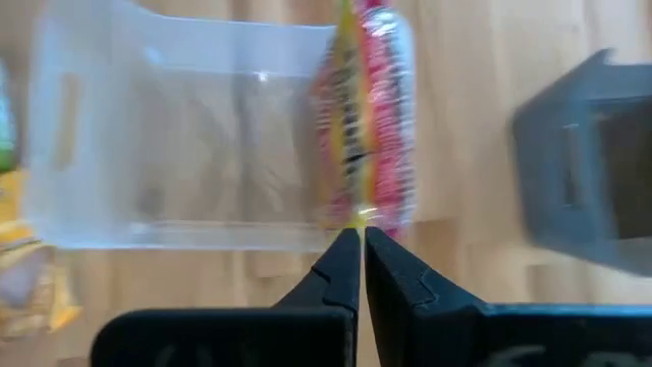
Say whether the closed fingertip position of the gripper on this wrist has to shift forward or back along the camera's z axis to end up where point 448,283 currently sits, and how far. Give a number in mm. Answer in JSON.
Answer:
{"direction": "back", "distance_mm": 42}

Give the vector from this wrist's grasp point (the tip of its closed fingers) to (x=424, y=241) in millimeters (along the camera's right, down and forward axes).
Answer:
(62, 27, 153)

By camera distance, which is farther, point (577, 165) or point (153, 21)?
point (153, 21)

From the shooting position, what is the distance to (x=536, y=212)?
0.256m

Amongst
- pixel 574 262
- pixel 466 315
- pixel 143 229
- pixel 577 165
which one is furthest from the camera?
pixel 574 262

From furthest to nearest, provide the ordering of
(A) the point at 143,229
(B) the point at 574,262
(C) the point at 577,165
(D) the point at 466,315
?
(B) the point at 574,262 > (A) the point at 143,229 > (C) the point at 577,165 > (D) the point at 466,315

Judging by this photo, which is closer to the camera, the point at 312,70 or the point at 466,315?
the point at 466,315

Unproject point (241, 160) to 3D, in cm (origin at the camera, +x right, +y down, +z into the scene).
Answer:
(-7.0, -1.8, 25.4)

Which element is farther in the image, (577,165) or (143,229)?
(143,229)

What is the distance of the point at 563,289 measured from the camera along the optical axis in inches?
10.59

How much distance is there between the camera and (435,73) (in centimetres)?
27.5

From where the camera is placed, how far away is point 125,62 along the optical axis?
0.825 ft

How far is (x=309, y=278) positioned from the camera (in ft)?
0.227

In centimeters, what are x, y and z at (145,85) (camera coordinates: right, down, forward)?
(-14.4, -7.5, 25.1)

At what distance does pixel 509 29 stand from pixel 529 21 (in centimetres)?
2.0

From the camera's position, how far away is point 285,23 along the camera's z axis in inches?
10.50

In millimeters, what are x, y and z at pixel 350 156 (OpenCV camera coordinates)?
(8, -13, 158)

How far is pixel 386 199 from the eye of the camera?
0.152 meters

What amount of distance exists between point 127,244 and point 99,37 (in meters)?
0.160

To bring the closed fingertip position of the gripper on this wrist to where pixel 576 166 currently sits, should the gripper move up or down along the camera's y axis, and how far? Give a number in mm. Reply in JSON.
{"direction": "up", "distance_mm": 29}

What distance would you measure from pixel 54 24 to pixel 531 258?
0.417 meters

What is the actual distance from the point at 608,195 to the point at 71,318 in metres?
0.431

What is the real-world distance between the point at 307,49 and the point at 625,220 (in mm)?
303

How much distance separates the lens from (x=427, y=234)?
262 millimetres

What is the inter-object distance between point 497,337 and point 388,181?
0.118m

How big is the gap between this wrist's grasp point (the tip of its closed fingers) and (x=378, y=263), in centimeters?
2.9

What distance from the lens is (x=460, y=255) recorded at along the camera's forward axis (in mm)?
264
